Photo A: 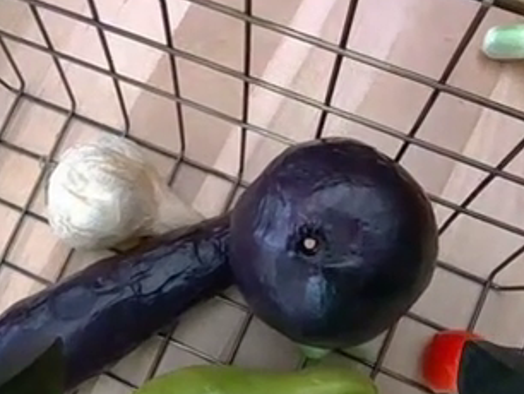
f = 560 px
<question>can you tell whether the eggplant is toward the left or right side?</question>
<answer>left</answer>
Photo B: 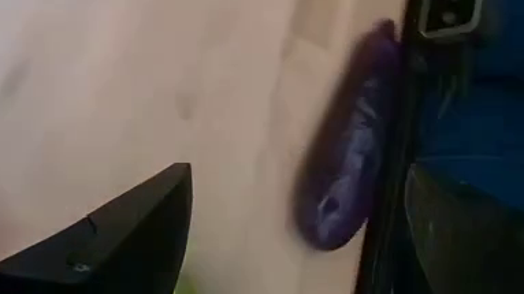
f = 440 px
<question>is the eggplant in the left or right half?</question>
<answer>right</answer>
